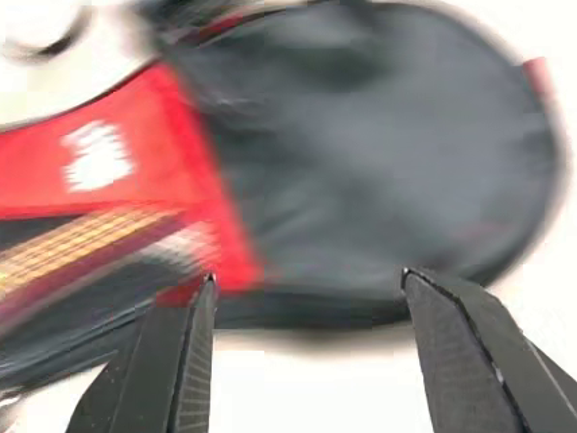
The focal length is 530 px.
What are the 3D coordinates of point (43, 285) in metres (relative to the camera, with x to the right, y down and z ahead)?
(-0.091, 0.026, 0.192)

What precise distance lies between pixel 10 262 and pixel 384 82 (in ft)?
0.582

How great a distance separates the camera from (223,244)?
0.204 meters

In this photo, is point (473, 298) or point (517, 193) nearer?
point (473, 298)

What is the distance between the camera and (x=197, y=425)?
71 mm

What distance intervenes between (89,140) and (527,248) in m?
0.183

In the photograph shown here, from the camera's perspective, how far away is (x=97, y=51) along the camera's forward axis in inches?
10.78

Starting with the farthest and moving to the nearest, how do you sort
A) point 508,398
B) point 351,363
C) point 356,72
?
point 356,72, point 351,363, point 508,398

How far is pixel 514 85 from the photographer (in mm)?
250

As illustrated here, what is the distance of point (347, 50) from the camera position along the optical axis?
0.259 meters

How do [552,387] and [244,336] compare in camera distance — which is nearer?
[552,387]

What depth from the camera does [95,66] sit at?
10.58 inches

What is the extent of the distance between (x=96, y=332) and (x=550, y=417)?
0.162 meters

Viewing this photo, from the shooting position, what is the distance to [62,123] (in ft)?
0.750

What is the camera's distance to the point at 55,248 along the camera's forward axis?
7.79 inches

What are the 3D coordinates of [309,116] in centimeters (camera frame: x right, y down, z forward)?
(0.9, -4.4, 24.0)

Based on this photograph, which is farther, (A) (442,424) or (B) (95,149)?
(B) (95,149)

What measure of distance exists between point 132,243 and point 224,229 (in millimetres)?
36

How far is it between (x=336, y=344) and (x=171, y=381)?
0.446 feet

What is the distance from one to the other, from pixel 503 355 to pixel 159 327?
46 mm

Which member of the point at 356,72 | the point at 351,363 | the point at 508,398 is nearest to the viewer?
the point at 508,398

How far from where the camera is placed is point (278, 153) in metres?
0.230

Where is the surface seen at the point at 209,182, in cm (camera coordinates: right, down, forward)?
(-3.2, -1.4, 21.8)
